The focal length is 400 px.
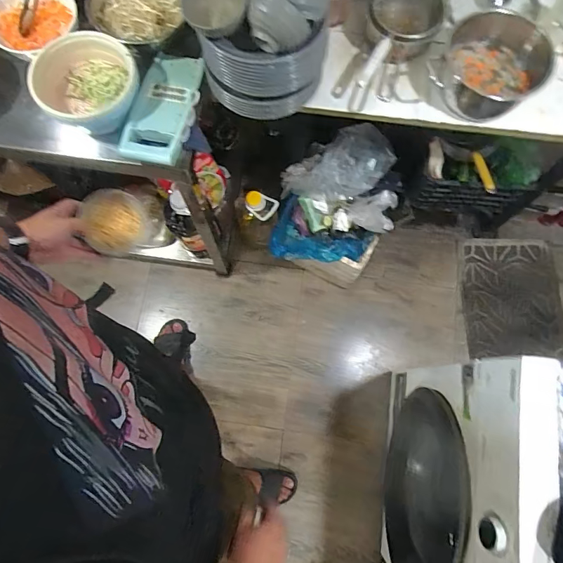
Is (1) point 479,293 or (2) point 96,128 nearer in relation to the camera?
(2) point 96,128

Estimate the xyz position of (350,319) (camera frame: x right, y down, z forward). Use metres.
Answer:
(0.279, 0.152, 1.631)

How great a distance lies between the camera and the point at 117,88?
826 millimetres

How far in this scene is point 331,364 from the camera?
1.573 metres

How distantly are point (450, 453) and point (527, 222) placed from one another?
3.932ft

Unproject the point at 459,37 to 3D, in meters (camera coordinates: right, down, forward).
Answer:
(0.397, -0.544, 0.901)

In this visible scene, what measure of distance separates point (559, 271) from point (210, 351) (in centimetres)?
151.0

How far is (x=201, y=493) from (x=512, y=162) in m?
1.171

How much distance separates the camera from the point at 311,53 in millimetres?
754

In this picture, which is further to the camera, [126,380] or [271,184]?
[271,184]

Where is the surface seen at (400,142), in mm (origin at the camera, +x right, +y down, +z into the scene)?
(357, -418, 1212)

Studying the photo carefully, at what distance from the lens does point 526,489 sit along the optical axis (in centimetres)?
64.9

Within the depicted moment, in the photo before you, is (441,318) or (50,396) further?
(441,318)

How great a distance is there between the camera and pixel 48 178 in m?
1.446

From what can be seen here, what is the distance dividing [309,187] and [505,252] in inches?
38.47

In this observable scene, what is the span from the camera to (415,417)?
3.682 feet

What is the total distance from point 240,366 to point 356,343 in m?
0.465

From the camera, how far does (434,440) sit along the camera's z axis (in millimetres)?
1066

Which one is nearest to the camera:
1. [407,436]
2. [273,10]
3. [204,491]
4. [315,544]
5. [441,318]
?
[204,491]

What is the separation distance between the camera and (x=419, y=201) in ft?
4.342

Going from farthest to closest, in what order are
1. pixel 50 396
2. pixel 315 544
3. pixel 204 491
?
pixel 315 544 > pixel 204 491 > pixel 50 396

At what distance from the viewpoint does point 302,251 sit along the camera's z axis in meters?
1.360

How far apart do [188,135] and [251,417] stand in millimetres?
1091
